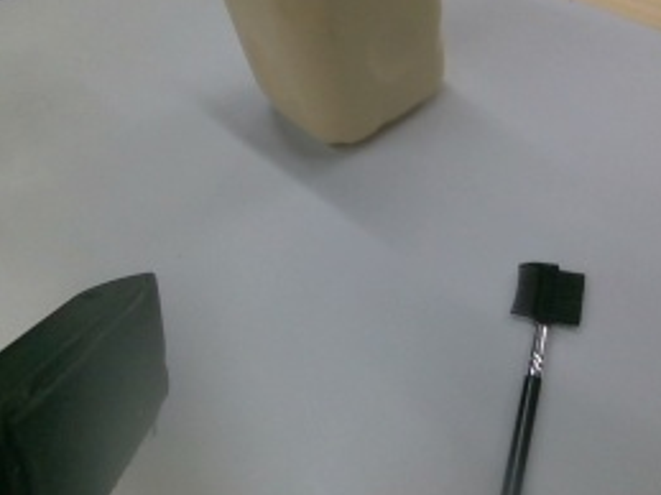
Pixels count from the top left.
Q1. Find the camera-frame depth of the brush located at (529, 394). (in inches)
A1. 7.2in

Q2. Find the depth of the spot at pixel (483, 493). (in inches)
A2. 6.7in

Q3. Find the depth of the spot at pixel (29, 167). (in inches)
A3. 13.1in

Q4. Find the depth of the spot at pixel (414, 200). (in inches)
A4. 9.9in

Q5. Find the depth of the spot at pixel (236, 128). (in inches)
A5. 12.3in

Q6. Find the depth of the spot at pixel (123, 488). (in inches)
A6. 7.8in

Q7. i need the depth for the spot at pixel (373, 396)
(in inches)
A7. 7.8in

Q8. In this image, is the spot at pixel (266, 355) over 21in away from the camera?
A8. Nope

